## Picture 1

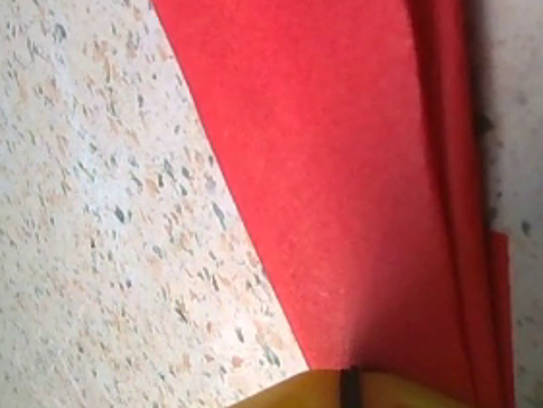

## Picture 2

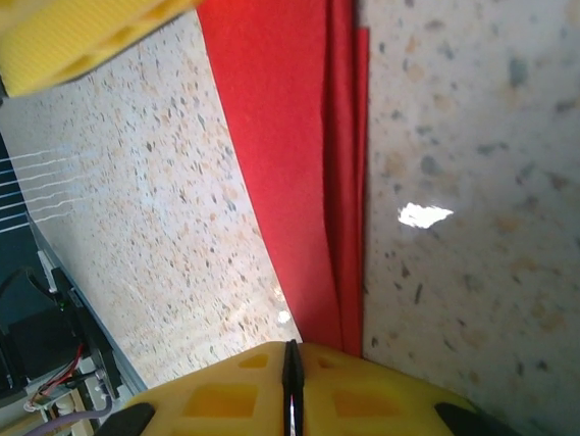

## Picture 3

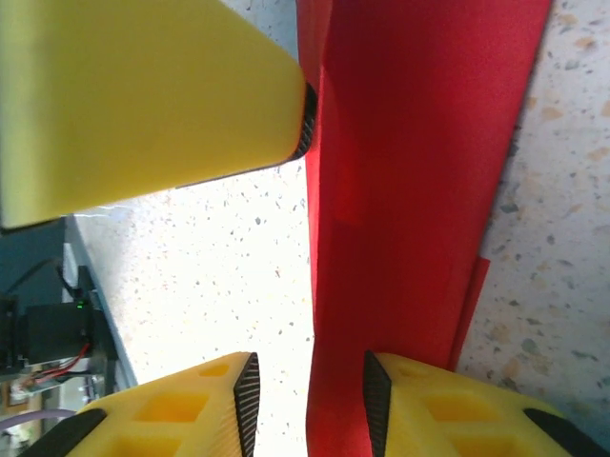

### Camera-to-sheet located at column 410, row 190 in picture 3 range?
Roughly 90mm

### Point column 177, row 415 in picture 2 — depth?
Roughly 61mm

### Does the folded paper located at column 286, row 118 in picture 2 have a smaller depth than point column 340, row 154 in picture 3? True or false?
True

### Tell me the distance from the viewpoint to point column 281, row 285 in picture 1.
Roughly 101mm

